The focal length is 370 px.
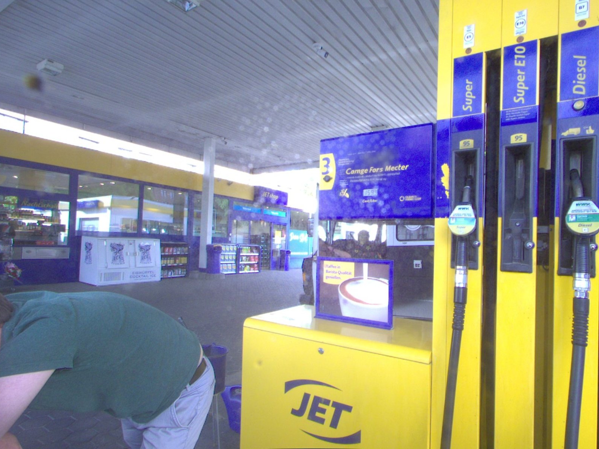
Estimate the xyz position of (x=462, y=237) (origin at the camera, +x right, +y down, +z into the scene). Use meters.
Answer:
(0.56, 0.04, 1.24)

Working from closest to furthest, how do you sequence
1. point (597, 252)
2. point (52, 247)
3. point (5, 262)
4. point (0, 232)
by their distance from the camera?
point (597, 252) → point (0, 232) → point (5, 262) → point (52, 247)

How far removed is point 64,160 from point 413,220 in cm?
1062

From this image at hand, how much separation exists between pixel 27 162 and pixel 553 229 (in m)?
11.0

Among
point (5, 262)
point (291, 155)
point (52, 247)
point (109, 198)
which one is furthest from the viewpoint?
point (109, 198)

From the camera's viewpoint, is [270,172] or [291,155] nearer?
[291,155]

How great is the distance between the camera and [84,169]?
10.1m

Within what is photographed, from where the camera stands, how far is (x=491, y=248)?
1.20 m

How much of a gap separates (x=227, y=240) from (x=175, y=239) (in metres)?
2.38

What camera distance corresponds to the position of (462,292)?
490 cm

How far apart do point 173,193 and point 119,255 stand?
15.0ft

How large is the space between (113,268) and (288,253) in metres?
8.53

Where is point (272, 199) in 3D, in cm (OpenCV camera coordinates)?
(-118, -102, 1608)

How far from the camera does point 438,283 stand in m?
5.06

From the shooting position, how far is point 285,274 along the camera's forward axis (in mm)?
15181

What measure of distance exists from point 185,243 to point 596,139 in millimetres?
12359

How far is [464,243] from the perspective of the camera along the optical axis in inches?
48.1

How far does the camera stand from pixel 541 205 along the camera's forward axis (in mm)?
1112

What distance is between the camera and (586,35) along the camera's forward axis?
999mm

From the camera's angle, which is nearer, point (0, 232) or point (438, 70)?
point (438, 70)

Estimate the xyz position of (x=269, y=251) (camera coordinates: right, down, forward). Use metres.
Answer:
(-1.58, 1.37, 19.54)

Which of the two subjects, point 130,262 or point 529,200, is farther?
point 130,262

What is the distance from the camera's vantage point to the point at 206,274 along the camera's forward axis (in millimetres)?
11953
